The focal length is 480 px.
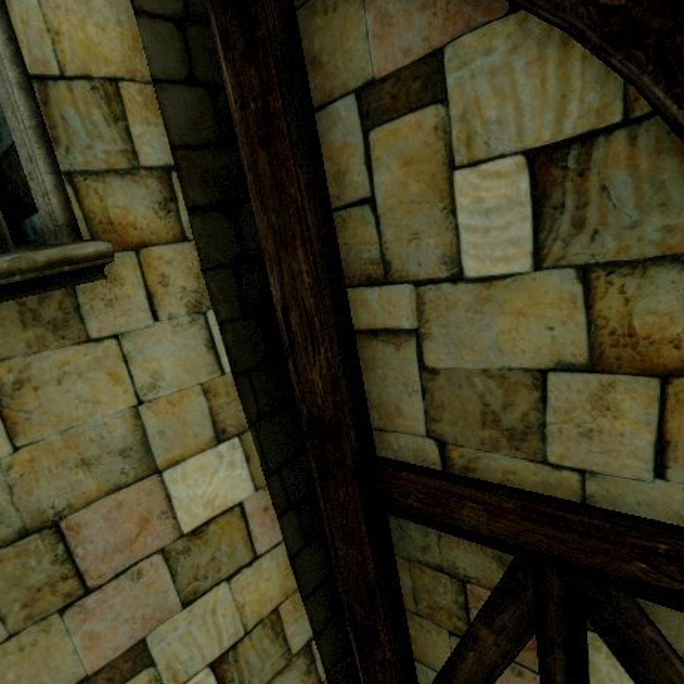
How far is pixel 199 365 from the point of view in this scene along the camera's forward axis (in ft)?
8.10

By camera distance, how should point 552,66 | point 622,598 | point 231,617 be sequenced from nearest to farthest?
point 552,66 < point 622,598 < point 231,617

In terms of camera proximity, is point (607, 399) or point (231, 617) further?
point (231, 617)

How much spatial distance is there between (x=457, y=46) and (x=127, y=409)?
201 cm

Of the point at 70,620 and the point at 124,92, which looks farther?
the point at 124,92

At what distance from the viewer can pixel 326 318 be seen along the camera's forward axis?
2.39 m

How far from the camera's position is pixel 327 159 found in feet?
7.65

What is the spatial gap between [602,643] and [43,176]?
3.14 meters

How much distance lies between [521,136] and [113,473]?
217 cm

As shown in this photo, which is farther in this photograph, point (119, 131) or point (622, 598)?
point (119, 131)

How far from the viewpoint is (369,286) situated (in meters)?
2.40

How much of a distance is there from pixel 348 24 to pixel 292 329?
4.48ft

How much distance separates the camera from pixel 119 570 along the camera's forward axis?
6.82ft

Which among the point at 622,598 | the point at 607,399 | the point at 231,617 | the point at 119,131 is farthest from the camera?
the point at 231,617

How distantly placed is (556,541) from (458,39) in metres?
2.00

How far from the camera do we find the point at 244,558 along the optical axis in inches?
102

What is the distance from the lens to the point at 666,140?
1548 millimetres

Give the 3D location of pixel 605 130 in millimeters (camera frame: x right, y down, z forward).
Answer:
(813, -655, 1632)

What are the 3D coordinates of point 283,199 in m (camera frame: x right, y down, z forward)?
(-0.29, -0.68, 2.33)

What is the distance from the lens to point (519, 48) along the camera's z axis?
5.62ft

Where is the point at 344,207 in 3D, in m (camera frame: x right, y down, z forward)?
(0.00, -0.64, 2.35)

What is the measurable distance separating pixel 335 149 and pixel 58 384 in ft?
5.38

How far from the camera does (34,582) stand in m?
1.82
